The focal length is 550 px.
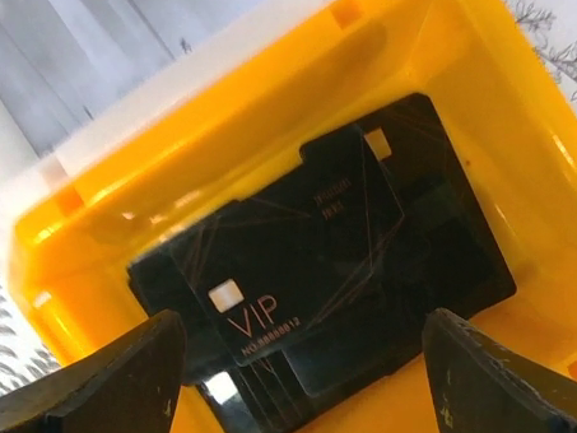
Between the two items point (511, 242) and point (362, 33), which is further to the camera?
point (511, 242)

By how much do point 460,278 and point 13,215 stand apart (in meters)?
0.153

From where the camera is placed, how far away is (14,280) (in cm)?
17.5

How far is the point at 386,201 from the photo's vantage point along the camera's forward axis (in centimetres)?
20.9

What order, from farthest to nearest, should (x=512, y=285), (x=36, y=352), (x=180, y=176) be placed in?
(x=36, y=352), (x=512, y=285), (x=180, y=176)

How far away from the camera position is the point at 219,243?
21.0cm

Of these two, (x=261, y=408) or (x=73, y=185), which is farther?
(x=261, y=408)

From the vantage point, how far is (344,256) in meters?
0.208

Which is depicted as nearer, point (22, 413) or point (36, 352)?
point (22, 413)

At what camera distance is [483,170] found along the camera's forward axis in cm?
20.9

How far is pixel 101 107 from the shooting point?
0.231 m

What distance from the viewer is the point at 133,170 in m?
0.149

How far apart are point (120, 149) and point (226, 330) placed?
3.46 inches

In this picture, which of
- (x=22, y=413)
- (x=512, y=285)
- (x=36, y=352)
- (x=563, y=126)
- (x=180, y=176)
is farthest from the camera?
(x=36, y=352)

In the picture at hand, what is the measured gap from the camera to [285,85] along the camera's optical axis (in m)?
0.150

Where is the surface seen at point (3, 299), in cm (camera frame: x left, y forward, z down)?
(12.1, 23.5, 3.6)

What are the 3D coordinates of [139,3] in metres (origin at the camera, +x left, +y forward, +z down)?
(0.060, 0.231, -0.087)

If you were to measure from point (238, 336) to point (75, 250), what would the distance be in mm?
70

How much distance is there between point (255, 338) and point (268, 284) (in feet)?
0.069

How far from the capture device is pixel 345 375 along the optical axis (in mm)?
208

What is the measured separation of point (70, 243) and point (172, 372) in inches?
2.12

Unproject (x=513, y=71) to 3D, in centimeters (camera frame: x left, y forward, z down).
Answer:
(-5.7, 14.0, -3.6)

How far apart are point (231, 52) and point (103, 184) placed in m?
0.049
